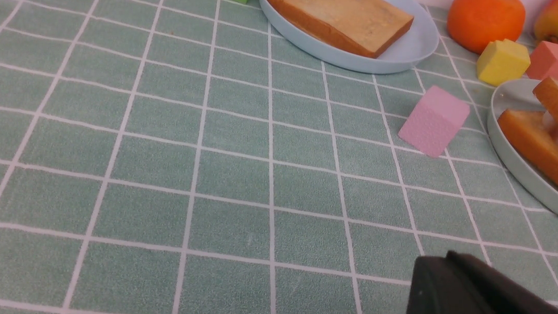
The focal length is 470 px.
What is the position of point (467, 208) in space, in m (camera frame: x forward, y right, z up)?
(0.320, 0.127, -0.035)

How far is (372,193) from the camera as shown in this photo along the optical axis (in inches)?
11.86

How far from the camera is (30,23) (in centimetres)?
32.1

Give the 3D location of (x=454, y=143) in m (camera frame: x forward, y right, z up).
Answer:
(0.373, 0.138, 0.010)

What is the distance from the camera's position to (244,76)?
0.353 m

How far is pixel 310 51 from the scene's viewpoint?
0.401 metres

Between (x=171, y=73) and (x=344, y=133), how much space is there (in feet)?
0.428

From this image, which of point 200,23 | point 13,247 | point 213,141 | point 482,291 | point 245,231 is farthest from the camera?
point 200,23

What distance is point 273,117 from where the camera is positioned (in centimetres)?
32.8

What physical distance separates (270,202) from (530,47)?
449 mm

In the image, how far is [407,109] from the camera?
15.31 inches

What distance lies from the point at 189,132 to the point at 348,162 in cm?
10.8

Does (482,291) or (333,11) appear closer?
(482,291)

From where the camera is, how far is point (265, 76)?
362 millimetres

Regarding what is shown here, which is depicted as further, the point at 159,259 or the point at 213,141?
the point at 213,141

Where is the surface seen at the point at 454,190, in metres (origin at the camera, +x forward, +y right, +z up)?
(0.331, 0.122, -0.023)

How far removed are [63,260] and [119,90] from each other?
0.424 feet

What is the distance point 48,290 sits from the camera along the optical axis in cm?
19.5

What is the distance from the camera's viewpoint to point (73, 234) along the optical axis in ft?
0.713

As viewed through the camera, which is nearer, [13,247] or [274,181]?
[13,247]

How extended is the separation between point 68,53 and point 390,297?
0.254 metres

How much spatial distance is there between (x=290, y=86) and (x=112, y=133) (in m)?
0.146

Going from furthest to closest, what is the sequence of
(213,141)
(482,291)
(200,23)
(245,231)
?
(200,23) → (213,141) → (245,231) → (482,291)
